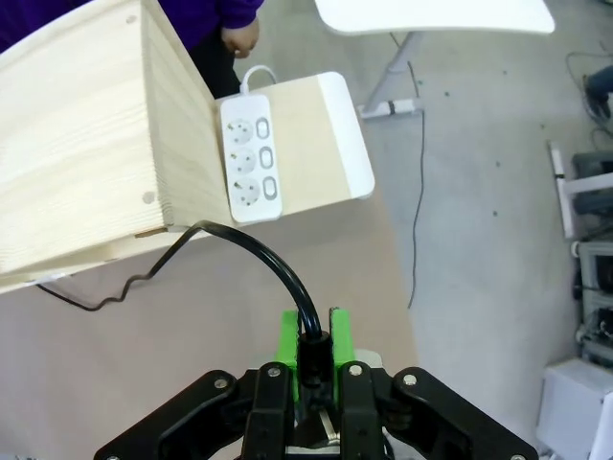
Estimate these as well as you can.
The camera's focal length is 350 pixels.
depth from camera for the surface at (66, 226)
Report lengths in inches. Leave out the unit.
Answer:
7.8
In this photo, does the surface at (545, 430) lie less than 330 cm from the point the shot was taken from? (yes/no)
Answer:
Yes.
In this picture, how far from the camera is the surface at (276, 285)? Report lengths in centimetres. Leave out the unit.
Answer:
54.1
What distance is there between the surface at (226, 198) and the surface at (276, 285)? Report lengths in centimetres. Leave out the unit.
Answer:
16.9
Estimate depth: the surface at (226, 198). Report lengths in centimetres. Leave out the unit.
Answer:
44.4
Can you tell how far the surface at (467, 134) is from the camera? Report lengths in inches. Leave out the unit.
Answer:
58.4
